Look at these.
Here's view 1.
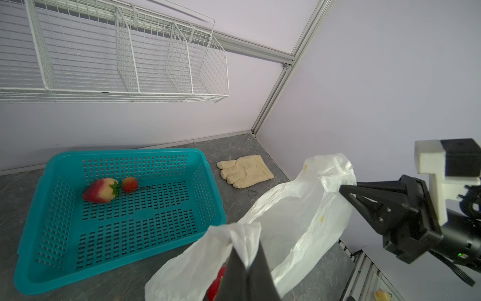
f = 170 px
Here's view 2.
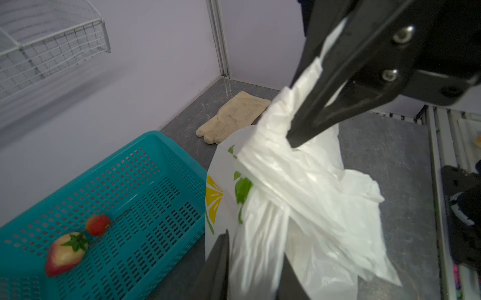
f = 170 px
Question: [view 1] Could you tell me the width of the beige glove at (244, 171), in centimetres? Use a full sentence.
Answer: Side to side, the width of the beige glove at (244, 171) is about 13.6 cm.

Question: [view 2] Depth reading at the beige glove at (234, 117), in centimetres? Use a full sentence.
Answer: The beige glove at (234, 117) appears at a camera distance of 55.1 cm.

